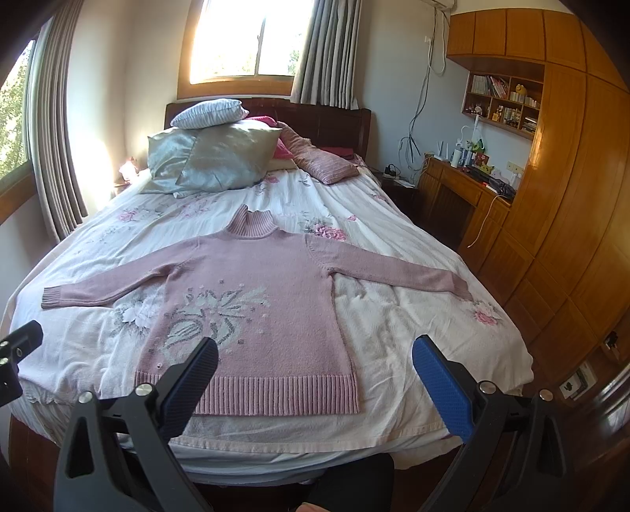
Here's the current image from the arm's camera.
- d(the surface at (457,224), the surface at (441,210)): 30 cm
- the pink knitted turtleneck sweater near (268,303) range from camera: 54 cm
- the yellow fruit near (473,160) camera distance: Not in view
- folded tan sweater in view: No
